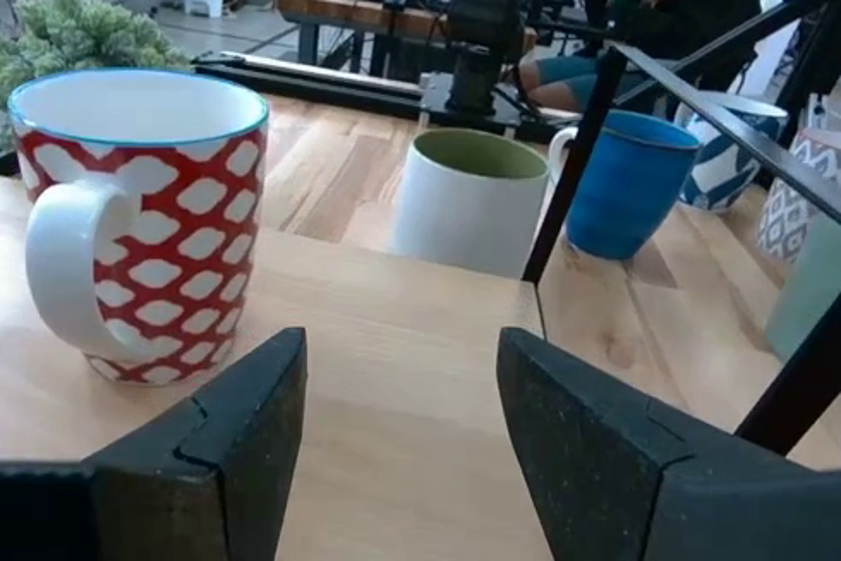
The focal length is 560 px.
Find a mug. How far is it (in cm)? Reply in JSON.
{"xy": [112, 229], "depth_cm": 16.7}
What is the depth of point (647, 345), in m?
0.363
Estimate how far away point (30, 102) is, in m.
0.183
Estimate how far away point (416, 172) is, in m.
0.359
